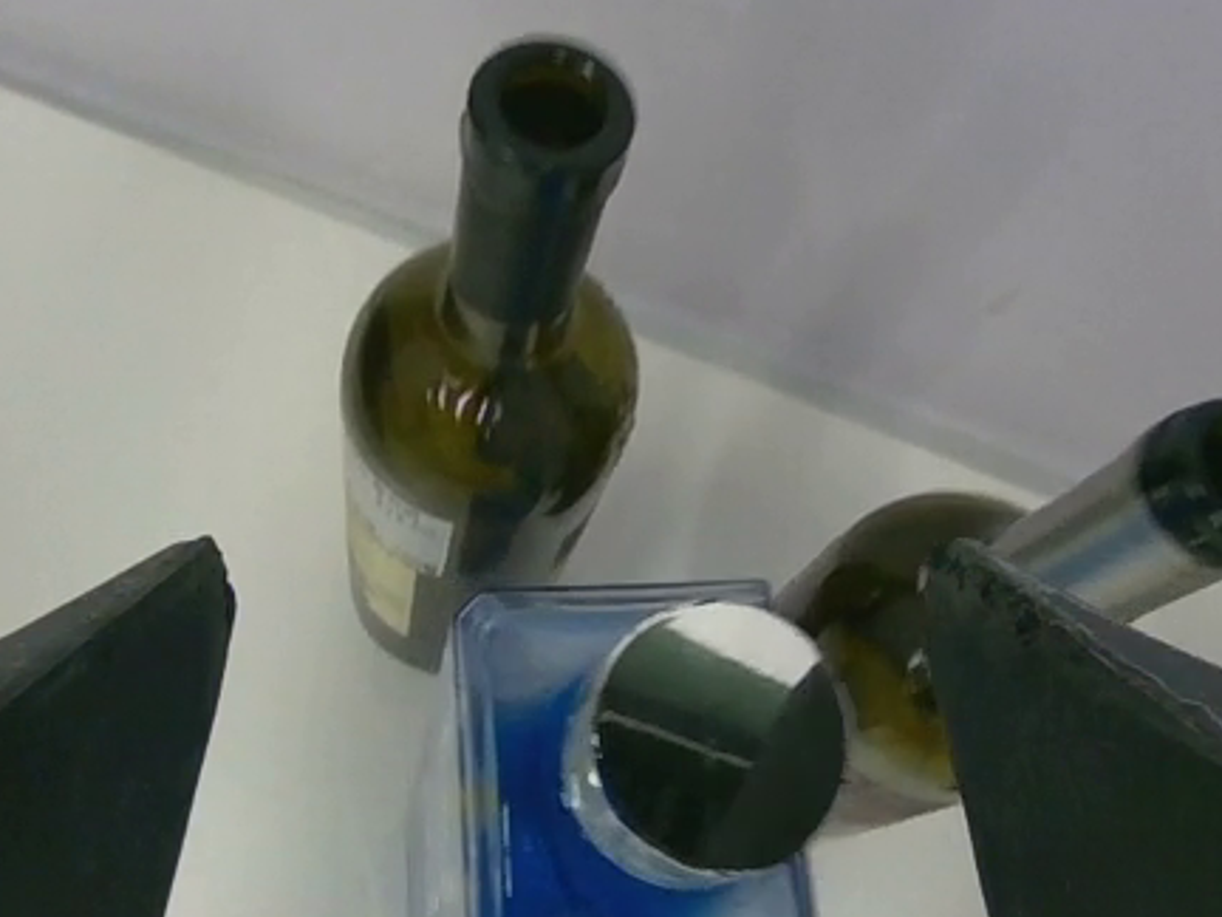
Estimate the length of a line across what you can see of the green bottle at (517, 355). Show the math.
Real span ≈ 6.9 cm
Edges: (346, 355), (635, 355)
Apparent span = 635 - 346 = 289 px
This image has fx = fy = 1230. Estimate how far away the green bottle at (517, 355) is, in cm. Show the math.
Depth = focal length × real span / apparent span = 1230 × 6.9 / 289 = 29.4 cm
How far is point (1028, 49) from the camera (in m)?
0.365
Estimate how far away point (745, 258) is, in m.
0.492
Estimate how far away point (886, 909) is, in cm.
44.9
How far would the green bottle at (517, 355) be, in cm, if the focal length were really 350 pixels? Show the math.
Depth = focal length × real span / apparent span = 350 × 6.9 / 289 = 8.4 cm
